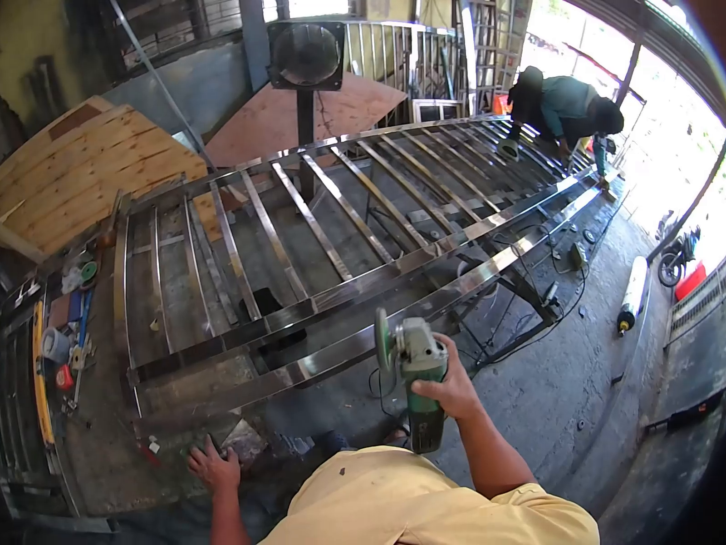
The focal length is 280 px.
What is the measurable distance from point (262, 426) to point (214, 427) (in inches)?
4.60

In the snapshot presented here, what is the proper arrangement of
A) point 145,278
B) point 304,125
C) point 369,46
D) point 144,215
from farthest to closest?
1. point 369,46
2. point 304,125
3. point 144,215
4. point 145,278

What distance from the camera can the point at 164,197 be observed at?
90.6 cm

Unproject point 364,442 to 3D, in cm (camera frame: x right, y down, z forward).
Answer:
(2.3, 75.6, 108.1)

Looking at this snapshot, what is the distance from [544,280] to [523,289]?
101mm

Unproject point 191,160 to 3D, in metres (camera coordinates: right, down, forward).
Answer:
(-1.060, -0.706, 1.410)

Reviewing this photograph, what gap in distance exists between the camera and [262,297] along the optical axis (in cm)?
121.5

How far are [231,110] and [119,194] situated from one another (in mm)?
1003

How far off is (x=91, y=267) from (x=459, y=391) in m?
1.165

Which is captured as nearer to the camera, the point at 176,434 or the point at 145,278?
the point at 176,434

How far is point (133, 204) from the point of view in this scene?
2.700 feet

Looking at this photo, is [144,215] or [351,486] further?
[144,215]

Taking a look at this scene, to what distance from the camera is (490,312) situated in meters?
1.567

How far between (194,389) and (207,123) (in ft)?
5.394

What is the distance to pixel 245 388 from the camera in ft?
1.680

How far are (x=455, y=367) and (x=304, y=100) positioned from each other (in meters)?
1.420

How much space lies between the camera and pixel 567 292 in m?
0.910

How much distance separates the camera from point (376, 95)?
1867mm

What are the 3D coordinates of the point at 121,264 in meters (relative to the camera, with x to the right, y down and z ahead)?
(-0.729, -0.017, 0.613)

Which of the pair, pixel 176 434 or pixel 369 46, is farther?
pixel 369 46

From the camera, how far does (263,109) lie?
1.504m

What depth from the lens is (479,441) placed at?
0.362m

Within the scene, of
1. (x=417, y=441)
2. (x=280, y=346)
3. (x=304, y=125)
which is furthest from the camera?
(x=304, y=125)
